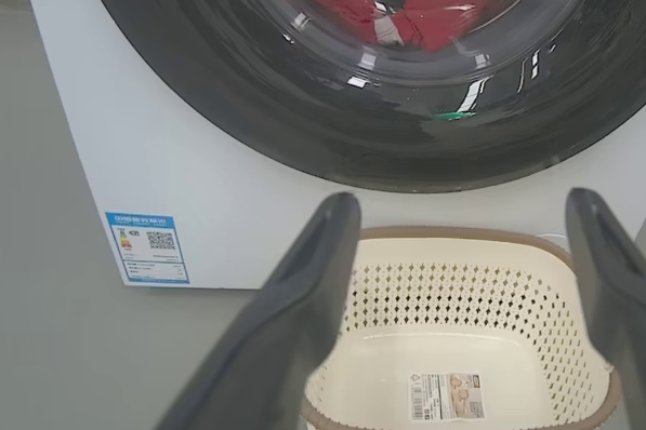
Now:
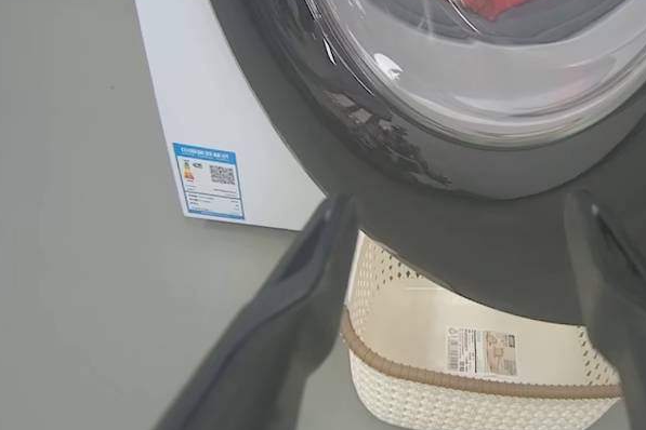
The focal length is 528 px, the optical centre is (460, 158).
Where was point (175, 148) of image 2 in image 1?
[109, 217]
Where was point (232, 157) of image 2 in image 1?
[169, 221]
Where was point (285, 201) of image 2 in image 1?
[230, 261]
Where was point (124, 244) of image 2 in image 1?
[63, 321]
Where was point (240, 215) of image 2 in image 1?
[185, 279]
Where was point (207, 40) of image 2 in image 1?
[132, 105]
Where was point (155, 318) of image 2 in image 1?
[98, 398]
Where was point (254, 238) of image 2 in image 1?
[202, 300]
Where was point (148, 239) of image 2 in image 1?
[88, 313]
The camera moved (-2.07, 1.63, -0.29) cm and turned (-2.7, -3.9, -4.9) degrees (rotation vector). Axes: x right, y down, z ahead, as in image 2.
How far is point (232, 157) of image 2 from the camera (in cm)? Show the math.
Match in image 1: (169, 221)
Lens distortion: small
With the camera's turn undone = (169, 221) rotated by (2.7, 3.9, 4.9) degrees = (212, 172)
Parallax in x = 212 − 232 = -20 px
Pixels from centre = 212 − 460 = -248 px
Depth = (focal length × move right − pixels from centre × move ahead) ÷ parallax = (528 × (-2.07) − (-248) × (-0.29)) ÷ (-20) = (-1092.96 − 71.92) ÷ (-20) = -1164.88 ÷ (-20) = 58.2 cm
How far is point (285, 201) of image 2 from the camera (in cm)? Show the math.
Match in image 1: (230, 261)
Lens distortion: small
With the camera's turn undone = (230, 261) rotated by (2.7, 3.9, 4.9) degrees = (266, 215)
Parallax in x = 266 − 285 = -19 px
Pixels from centre = 266 − 460 = -194 px
Depth = (focal length × move right − pixels from centre × move ahead) ÷ parallax = (528 × (-2.07) − (-194) × (-0.29)) ÷ (-19) = (-1092.96 − 56.26) ÷ (-19) = -1149.22 ÷ (-19) = 60.5 cm
